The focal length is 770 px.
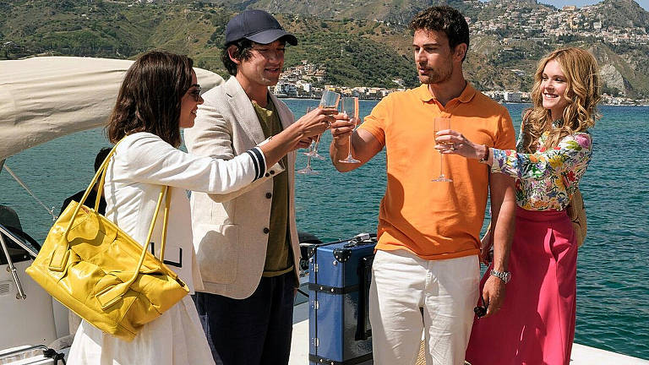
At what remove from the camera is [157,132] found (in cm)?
246

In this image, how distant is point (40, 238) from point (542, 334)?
17335 millimetres

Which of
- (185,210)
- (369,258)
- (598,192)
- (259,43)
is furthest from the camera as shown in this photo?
(598,192)

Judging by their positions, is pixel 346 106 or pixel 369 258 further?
pixel 369 258

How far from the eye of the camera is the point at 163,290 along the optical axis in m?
2.29

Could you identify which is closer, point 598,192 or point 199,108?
point 199,108

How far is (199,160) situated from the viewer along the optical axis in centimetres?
243

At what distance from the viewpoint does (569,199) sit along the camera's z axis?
333 cm

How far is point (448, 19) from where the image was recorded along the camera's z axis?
10.2 feet

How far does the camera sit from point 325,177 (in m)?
41.1

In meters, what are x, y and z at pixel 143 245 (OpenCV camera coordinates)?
(-0.56, 0.19, 2.39)

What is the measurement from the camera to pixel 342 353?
3971mm

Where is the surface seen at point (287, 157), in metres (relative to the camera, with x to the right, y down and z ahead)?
(-0.16, -0.11, 3.27)

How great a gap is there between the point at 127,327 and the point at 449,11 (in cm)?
183

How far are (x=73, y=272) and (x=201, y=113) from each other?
0.94m

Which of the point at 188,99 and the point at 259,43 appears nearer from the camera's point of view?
the point at 188,99

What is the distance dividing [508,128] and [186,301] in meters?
1.50

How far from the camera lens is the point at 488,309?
3.10 meters

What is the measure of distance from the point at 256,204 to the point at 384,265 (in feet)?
1.91

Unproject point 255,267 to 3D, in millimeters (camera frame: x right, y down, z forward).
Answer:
(-272, 336, 3057)

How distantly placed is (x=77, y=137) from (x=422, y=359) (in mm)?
45590

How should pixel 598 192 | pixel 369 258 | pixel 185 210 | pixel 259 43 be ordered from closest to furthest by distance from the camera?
pixel 185 210, pixel 259 43, pixel 369 258, pixel 598 192

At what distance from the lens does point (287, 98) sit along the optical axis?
3137 inches
